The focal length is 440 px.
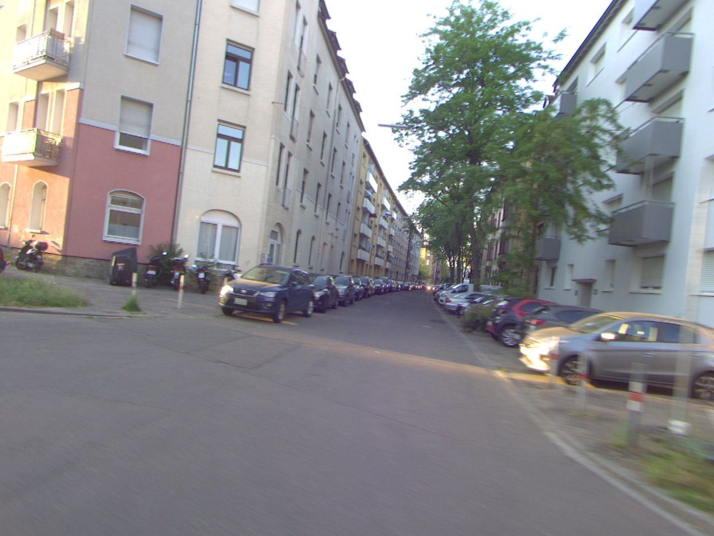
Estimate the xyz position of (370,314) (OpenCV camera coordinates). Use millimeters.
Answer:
(650, 2055, 20103)

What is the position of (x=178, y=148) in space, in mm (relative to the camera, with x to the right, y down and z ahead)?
(-7361, -4744, 18882)

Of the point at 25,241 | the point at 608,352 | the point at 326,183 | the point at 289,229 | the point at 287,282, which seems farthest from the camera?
the point at 326,183

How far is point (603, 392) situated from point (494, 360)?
124 inches

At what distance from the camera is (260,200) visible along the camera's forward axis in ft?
67.2

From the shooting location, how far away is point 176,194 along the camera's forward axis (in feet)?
62.0

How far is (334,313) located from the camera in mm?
18206

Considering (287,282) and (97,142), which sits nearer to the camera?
(287,282)

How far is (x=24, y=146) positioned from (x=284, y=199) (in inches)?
412

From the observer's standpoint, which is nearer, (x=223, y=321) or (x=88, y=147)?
(x=223, y=321)

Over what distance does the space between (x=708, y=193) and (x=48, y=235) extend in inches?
825

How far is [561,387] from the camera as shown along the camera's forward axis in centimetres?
777

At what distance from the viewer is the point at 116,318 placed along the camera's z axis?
10.2 meters

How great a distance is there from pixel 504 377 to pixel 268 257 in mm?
14098

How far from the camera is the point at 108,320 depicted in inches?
390

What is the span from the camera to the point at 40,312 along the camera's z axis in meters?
9.57

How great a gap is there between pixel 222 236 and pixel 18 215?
8.87 metres

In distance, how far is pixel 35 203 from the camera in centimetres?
1922

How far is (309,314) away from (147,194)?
8958mm

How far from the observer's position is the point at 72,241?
17533mm

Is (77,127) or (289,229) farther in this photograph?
(289,229)

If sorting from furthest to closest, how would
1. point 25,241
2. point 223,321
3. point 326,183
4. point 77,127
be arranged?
point 326,183 > point 25,241 > point 77,127 > point 223,321

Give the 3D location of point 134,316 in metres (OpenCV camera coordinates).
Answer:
(-5.21, 1.11, 10.72)
